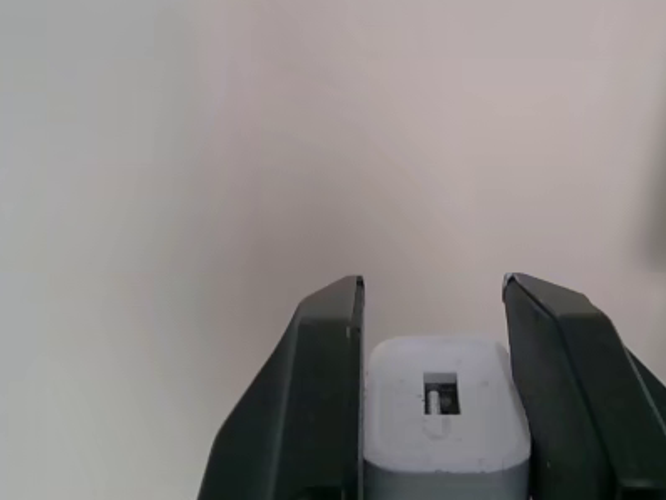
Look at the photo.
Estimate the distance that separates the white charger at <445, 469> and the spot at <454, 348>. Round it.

Approximately 1 inch.

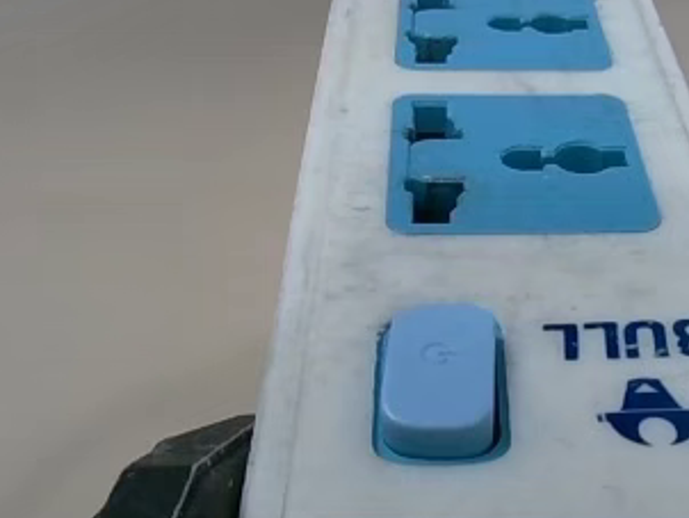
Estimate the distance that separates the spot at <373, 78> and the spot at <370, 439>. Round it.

Approximately 3 inches.

